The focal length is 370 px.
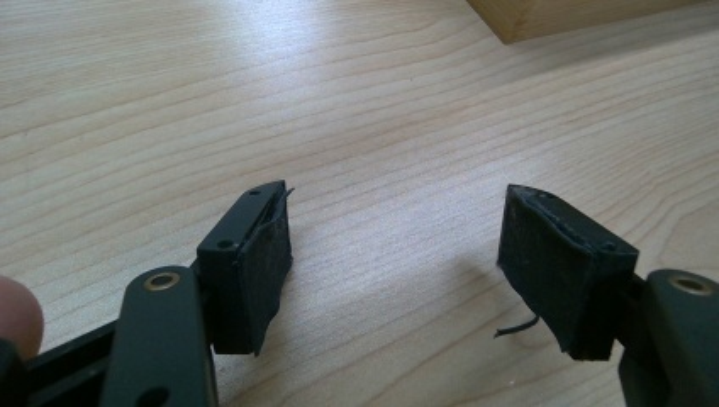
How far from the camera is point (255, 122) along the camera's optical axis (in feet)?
0.422

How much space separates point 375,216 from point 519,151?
61mm

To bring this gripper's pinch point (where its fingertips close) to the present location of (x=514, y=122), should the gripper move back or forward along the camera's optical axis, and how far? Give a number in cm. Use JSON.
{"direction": "forward", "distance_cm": 2.7}

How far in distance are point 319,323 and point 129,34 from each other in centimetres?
13.4

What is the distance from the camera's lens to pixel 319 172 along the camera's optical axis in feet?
0.399

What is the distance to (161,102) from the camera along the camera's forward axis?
0.421 feet

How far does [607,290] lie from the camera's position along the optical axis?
6.3 centimetres

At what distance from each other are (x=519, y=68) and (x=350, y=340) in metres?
0.131

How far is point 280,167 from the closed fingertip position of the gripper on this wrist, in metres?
0.041

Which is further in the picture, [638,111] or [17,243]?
[638,111]

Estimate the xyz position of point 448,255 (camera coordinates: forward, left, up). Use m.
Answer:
(0.112, -0.027, -0.016)

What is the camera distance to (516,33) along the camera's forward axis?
16.0 cm

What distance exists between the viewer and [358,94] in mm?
140

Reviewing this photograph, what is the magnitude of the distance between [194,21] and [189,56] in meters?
0.021

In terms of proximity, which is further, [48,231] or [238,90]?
[238,90]

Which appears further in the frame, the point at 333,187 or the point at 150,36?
the point at 150,36

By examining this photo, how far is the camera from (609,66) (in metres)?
0.163

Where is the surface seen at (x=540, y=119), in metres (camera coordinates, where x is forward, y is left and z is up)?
(0.143, -0.070, 0.033)

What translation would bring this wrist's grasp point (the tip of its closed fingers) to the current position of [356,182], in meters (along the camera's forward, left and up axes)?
(0.008, 0.010, 0.015)

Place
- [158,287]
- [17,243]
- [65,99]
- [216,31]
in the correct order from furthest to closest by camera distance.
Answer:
[216,31] → [65,99] → [17,243] → [158,287]

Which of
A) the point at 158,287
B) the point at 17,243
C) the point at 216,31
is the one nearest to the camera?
the point at 158,287

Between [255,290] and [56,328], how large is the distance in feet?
0.213

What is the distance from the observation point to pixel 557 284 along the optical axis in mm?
72

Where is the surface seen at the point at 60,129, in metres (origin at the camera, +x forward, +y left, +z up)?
(0.119, 0.098, 0.024)

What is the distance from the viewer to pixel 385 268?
10.8 centimetres

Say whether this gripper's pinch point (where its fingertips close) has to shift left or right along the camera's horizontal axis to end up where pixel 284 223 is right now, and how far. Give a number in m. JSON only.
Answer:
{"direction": "left", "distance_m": 0.027}

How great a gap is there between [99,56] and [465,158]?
0.459 feet
